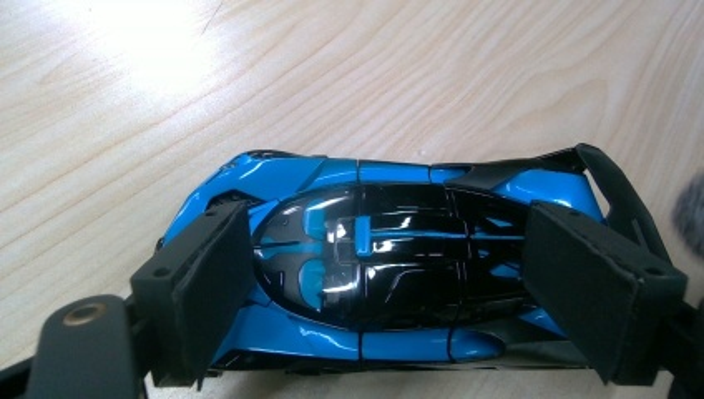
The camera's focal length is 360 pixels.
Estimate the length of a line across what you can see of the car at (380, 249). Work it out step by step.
Actual size ≈ 6.2 cm
Edge pixels: (380, 161), (381, 365)
Apparent size = √((381 - 380)² + (365 - 161)²) = 204 px
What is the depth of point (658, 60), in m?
0.198
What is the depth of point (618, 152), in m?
0.164
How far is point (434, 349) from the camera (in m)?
0.096
